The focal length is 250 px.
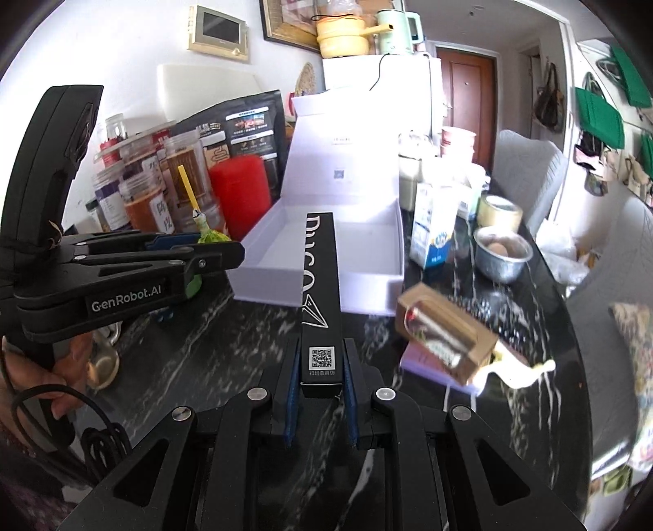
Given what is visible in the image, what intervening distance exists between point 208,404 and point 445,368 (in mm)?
237

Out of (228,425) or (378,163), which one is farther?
(378,163)

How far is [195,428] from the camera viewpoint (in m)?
0.06

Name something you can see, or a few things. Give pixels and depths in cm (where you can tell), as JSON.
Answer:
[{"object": "metal bowl", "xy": [504, 253]}, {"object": "long black PUCO box", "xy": [320, 278], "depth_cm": 13.2}, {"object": "tan window box", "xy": [444, 330]}, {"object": "milk carton", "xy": [432, 233], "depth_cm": 31.3}]

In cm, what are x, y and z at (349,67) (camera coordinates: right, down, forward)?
(12.1, -89.3, 78.0)

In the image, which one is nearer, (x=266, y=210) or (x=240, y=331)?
(x=240, y=331)

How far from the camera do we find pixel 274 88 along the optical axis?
0.69 meters

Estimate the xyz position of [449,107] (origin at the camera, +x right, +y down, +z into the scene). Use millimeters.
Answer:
(1860, -2472, 2650)

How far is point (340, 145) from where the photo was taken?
45.5 cm

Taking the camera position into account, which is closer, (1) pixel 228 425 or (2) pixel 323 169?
(1) pixel 228 425

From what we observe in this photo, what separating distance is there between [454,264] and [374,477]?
31.8 cm

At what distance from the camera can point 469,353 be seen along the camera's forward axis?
0.17 metres

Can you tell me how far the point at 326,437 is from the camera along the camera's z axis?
19.0 cm

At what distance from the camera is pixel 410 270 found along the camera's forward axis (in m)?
0.35

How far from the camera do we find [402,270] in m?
0.26

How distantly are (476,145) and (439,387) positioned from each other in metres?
4.00

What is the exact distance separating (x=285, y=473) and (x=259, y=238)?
0.33m

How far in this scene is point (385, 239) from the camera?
412 mm
